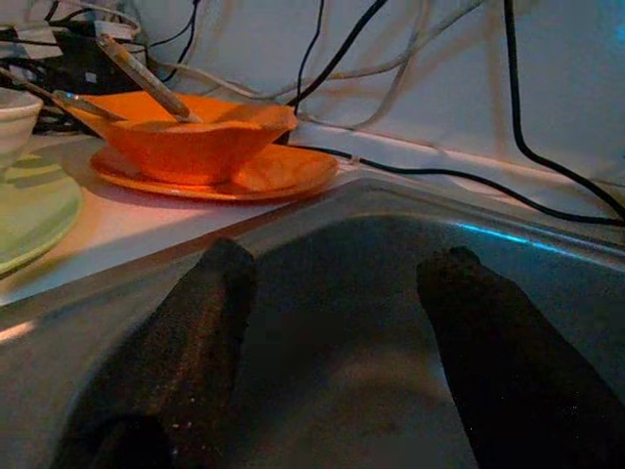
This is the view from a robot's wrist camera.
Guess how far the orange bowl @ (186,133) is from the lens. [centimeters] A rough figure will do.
27
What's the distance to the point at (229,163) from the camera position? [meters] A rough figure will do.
0.32
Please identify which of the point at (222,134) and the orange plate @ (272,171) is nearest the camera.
point at (222,134)
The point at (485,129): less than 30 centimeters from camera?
no
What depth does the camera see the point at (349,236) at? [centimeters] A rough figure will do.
33
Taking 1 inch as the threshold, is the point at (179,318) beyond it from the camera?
yes
